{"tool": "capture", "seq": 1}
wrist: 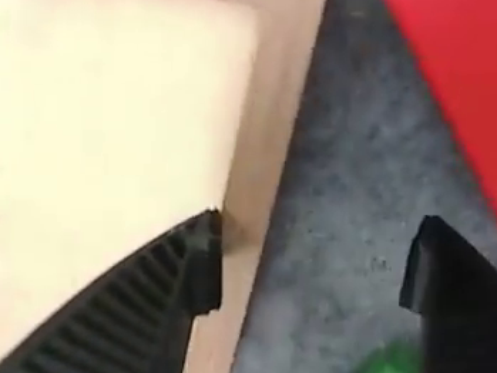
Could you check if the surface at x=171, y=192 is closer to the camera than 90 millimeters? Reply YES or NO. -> NO.
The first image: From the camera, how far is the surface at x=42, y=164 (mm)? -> 131 millimeters.
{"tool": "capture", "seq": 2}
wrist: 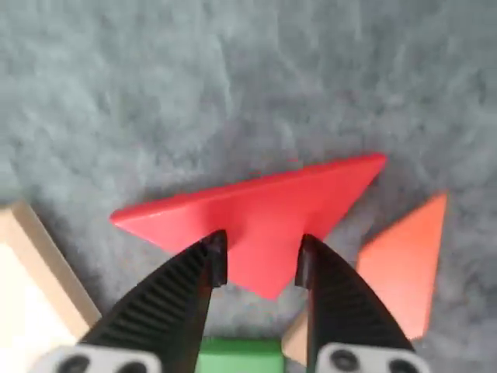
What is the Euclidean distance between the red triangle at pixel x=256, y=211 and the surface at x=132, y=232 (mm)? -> 43 millimeters.
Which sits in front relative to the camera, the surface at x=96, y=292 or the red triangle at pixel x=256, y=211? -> The red triangle at pixel x=256, y=211.
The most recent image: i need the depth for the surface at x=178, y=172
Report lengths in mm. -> 119 millimeters.
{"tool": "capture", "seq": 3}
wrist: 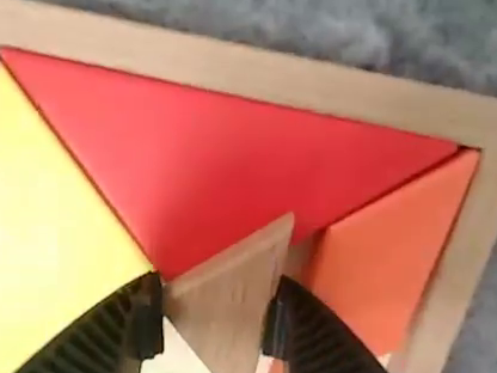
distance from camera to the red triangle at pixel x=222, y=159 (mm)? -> 119 millimeters.
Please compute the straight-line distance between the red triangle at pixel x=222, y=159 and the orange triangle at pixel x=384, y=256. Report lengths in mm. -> 43 millimeters.
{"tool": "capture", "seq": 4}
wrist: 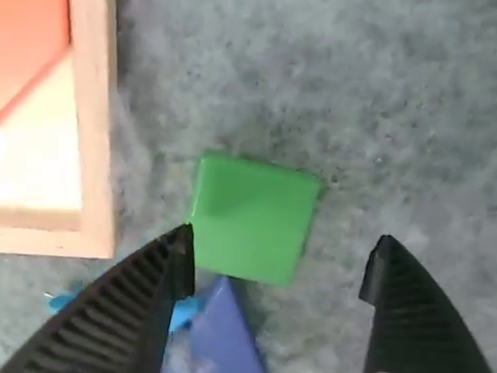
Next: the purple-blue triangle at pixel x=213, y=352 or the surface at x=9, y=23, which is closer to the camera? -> The surface at x=9, y=23.
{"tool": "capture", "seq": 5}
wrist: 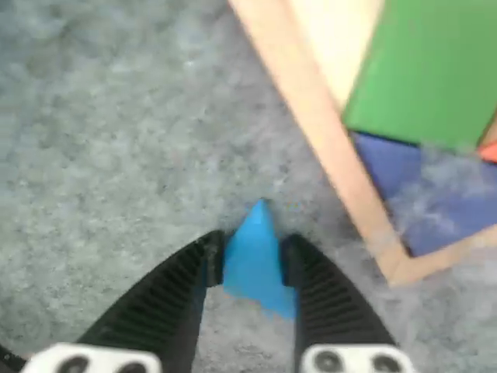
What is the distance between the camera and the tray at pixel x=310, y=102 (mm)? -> 87 millimeters.
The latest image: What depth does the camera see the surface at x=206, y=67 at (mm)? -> 93 millimeters.
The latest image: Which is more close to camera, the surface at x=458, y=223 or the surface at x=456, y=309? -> The surface at x=458, y=223.
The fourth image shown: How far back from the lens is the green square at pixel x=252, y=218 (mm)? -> 137 millimeters.
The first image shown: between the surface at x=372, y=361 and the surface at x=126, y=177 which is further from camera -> The surface at x=372, y=361.
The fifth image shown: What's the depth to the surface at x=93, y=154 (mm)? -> 106 millimeters.
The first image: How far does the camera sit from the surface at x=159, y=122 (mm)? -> 125 millimeters.
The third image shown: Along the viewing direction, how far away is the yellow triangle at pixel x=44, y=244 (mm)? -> 125 millimeters.
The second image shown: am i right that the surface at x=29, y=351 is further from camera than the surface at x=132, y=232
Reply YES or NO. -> YES.
